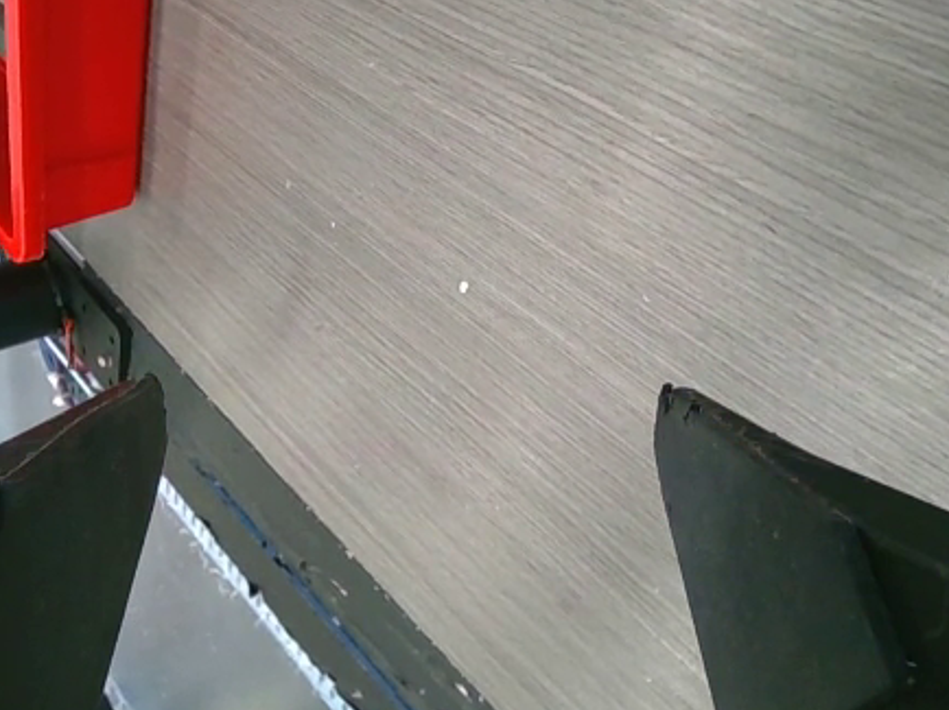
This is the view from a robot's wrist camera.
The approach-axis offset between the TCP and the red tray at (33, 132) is 255 millimetres.
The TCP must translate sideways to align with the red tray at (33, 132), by 191 millimetres left.
